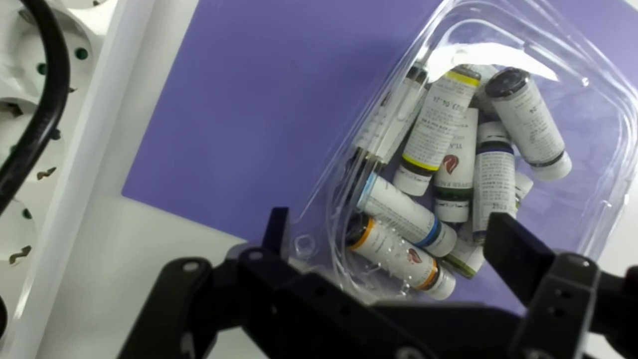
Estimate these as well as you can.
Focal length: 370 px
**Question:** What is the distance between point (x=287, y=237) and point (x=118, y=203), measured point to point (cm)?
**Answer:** 11.9 cm

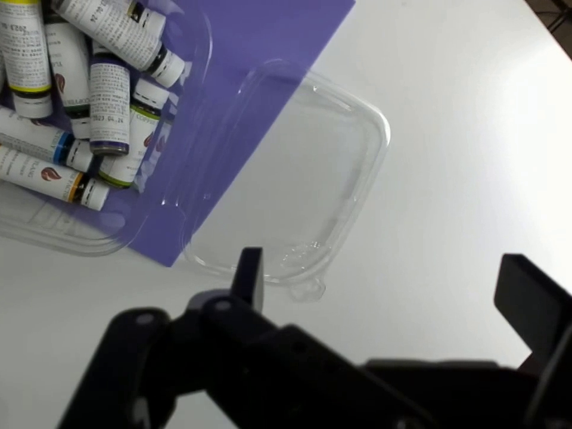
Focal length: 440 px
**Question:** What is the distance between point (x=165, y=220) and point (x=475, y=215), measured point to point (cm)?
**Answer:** 29.1 cm

